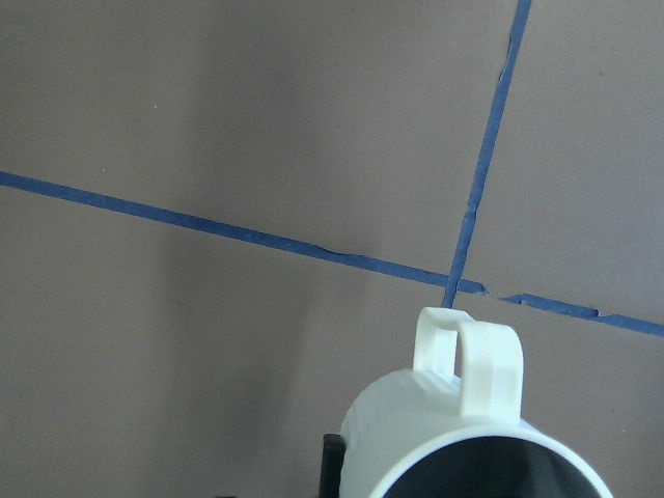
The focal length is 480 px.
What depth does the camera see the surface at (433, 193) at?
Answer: 37.5 cm
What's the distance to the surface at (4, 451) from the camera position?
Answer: 38.0 cm
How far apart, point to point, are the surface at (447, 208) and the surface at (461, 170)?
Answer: 3.0 cm
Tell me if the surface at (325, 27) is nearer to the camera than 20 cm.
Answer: No
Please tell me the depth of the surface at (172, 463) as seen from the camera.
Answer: 38.8 cm
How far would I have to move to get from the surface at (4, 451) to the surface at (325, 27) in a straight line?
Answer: 41.3 cm
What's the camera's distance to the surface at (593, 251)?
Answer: 38.7 cm
